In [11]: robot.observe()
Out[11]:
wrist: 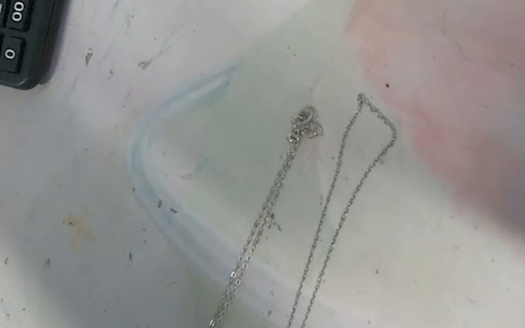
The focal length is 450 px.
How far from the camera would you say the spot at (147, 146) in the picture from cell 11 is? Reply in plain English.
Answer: About 22.6 cm.
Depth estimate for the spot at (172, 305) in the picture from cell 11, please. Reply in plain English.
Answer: Maybe 21.0 cm.
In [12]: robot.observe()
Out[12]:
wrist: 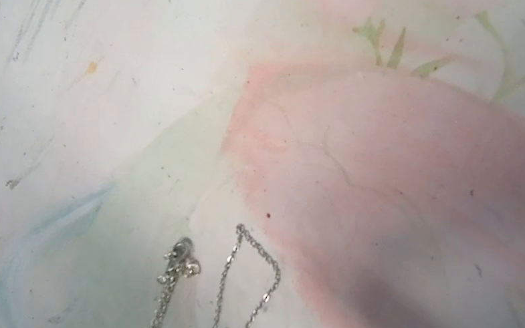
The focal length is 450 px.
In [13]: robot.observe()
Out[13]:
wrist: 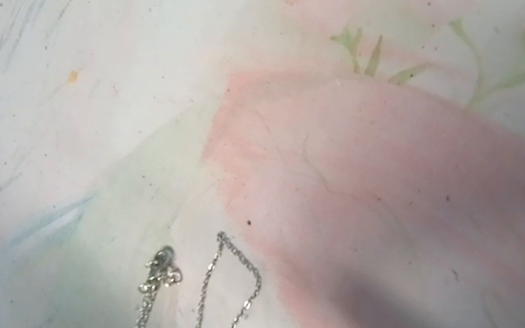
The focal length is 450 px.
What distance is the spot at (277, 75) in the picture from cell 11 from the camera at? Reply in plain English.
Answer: Close to 18.9 cm.
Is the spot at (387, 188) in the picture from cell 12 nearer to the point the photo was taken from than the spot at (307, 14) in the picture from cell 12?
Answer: yes
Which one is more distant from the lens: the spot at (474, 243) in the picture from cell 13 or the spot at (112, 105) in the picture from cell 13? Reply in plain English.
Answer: The spot at (112, 105) in the picture from cell 13 is farther.
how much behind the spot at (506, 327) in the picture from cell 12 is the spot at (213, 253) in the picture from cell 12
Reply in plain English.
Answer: I'd say 4.6 cm.
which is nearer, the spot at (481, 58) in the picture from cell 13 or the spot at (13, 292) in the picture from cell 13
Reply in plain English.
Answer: The spot at (481, 58) in the picture from cell 13 is in front.
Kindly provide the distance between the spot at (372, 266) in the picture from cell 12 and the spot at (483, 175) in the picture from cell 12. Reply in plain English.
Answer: Approximately 3.8 cm.
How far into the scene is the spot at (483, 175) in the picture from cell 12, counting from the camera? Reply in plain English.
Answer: It's about 11.1 cm away.
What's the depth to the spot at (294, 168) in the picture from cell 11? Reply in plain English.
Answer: The spot at (294, 168) in the picture from cell 11 sits about 18.1 cm away.
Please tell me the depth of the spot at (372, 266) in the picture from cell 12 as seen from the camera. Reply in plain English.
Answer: 12.3 cm or so.
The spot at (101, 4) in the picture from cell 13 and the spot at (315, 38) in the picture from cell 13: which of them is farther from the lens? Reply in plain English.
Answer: Looks like the spot at (101, 4) in the picture from cell 13.
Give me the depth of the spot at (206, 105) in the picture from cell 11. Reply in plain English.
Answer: Roughly 20.8 cm.
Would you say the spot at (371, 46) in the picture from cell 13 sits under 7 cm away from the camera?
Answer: no
